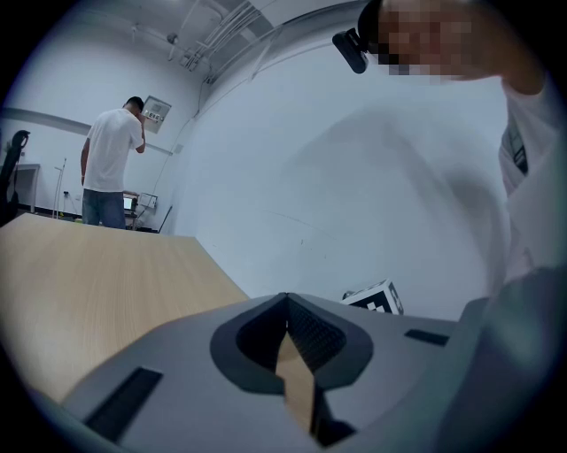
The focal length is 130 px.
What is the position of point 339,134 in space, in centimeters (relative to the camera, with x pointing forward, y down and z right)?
(32.6, -26.8, 16.3)

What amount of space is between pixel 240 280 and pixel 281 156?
47.5 centimetres

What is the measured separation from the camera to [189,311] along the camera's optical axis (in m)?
0.266

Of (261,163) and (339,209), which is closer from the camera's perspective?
(339,209)

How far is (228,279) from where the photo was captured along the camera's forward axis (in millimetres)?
488

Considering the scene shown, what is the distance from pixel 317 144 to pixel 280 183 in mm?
167

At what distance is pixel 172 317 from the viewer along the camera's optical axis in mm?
224

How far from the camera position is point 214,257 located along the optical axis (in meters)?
0.584

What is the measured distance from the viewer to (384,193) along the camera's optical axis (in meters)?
0.255

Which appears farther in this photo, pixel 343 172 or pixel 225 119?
pixel 225 119

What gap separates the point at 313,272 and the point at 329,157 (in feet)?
1.026

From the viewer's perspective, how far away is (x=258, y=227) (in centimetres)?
44.4

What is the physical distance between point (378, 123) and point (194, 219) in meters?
1.037

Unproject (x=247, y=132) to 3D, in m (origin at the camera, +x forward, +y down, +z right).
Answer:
(0.590, -0.482, -0.184)

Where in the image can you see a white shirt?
(110, 163)

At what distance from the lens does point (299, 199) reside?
0.371 metres

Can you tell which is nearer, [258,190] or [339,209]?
[339,209]

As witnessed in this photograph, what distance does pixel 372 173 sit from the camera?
0.892ft
